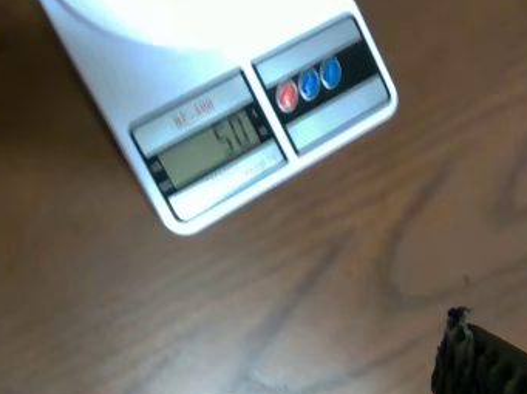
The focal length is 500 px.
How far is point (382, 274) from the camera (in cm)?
28.6
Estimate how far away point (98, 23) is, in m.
0.236
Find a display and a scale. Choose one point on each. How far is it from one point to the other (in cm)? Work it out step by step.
Display: pixel (227, 138), depth ≈ 25.7 cm
Scale: pixel (231, 68), depth ≈ 25.7 cm
Gap in the image plane ≈ 3.6 cm
Depth gap = 25.7 - 25.7 = 0.0 cm
Total distance = sqrt(gap in the image plane^2 + depth gap^2) = sqrt(3.6^2 + 0.0^2) = 3.6 cm
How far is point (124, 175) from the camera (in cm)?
26.4
